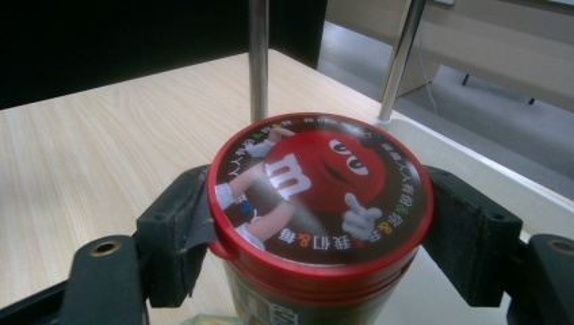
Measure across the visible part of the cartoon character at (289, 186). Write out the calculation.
True span ~ 4.6 cm
Edges: (216, 193), (384, 177)
Span in the image = sqrt((384 - 216)**2 + (193 - 177)**2) = 169 px
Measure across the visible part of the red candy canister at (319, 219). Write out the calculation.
True span ~ 5.3 cm
Edges: (215, 219), (429, 219)
Span in the image = 429 - 215 = 214 px
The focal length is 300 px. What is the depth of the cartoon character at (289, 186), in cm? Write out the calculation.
Distance from the camera = focal length * true span / span in the image = 300 * 4.6 / 169 = 8.2 cm
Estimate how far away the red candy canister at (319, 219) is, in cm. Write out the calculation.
Distance from the camera = focal length * true span / span in the image = 300 * 5.3 / 214 = 7.4 cm
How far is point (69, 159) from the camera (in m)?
0.360
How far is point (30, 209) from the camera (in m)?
0.300
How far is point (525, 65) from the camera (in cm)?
122.9
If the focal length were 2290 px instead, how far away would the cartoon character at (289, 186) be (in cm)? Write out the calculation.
Distance from the camera = focal length * true span / span in the image = 2290 * 4.6 / 169 = 62.3 cm
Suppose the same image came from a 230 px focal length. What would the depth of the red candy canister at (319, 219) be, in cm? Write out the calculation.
Distance from the camera = focal length * true span / span in the image = 230 * 5.3 / 214 = 5.7 cm
